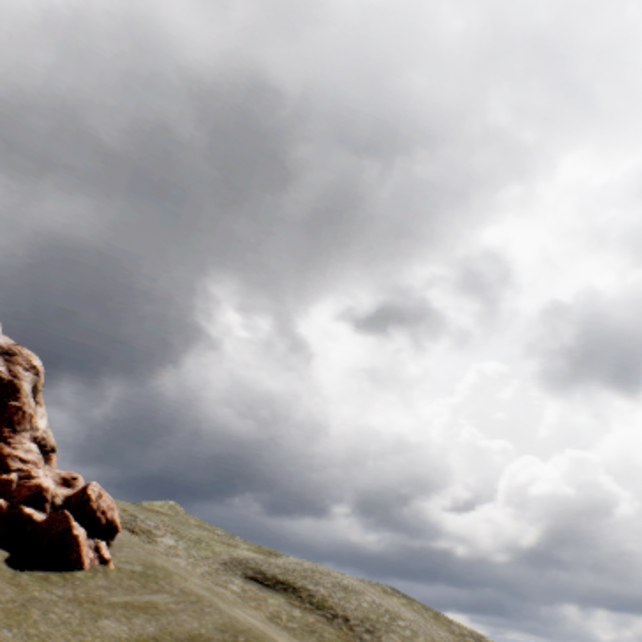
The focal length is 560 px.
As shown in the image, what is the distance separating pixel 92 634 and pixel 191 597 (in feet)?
11.8

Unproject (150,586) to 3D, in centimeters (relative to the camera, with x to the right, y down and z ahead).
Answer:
(-389, 620, 1261)

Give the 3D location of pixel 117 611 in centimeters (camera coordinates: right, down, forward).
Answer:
(-399, 579, 1077)

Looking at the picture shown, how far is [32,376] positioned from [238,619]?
10090 millimetres

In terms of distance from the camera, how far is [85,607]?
1042 centimetres

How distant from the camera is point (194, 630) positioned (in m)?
11.3

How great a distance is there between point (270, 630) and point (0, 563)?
23.6 feet

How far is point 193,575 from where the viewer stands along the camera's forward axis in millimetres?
16291

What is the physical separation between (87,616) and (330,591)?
27225 millimetres

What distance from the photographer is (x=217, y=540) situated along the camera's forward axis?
180 ft

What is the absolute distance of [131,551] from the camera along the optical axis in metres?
14.5

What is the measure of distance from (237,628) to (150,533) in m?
29.1

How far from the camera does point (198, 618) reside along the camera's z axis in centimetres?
1190

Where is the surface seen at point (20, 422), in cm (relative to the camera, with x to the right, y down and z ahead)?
(-835, 299, 1605)

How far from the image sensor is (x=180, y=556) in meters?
36.7

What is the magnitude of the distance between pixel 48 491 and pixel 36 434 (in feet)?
13.0

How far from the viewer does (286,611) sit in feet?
98.1

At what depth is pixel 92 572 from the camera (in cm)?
1214
